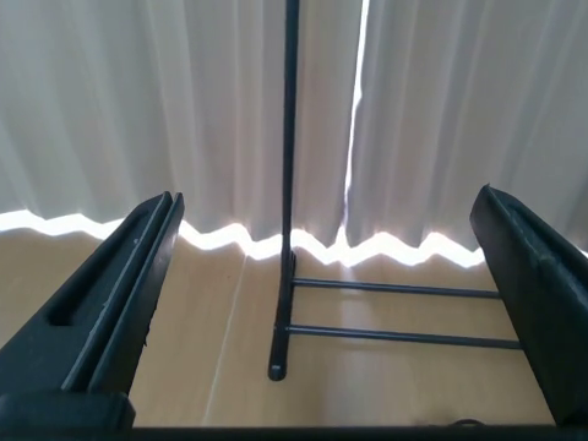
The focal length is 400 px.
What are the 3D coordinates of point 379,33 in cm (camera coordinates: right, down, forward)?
(18.0, -40.0, 84.5)

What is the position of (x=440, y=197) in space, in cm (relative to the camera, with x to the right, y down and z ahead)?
(39.5, -6.3, 107.9)

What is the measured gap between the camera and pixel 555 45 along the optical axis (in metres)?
0.830

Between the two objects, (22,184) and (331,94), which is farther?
(22,184)

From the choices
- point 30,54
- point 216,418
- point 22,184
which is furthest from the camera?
point 22,184

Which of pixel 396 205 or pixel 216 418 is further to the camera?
pixel 396 205

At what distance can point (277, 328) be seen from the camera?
0.921 metres

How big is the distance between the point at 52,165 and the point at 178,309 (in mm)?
560

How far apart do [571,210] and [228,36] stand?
0.988m

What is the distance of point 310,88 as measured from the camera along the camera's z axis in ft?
3.172

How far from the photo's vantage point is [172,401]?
2.659 feet

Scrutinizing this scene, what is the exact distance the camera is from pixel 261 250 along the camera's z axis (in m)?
1.175

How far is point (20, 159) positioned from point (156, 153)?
397 millimetres

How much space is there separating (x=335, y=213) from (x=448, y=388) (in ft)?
1.693

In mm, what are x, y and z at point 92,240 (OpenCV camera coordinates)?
(-617, 61, 1209)

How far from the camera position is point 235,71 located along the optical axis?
3.049 ft

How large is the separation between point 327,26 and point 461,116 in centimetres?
37.8

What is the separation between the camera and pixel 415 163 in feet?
3.350

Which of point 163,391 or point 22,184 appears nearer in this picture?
point 163,391

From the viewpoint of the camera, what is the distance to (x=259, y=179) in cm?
106.5

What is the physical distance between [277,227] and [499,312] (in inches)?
24.88

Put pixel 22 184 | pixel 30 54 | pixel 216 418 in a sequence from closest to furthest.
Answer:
pixel 216 418
pixel 30 54
pixel 22 184

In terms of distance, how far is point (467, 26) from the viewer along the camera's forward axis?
825 mm
